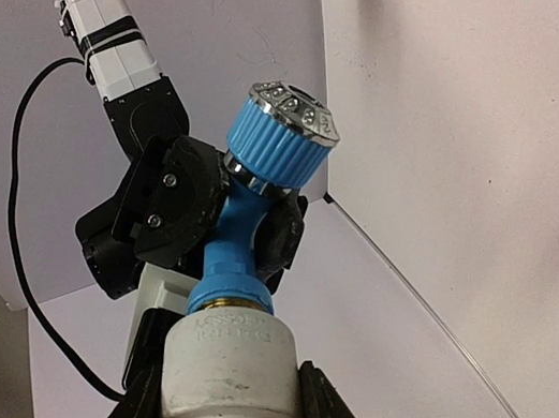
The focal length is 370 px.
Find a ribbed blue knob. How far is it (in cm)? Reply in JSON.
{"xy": [282, 134], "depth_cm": 11.9}
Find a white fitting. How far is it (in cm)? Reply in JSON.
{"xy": [230, 371], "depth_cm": 7.2}
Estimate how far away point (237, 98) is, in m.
0.773
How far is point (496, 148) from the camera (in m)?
0.399
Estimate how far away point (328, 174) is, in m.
0.930
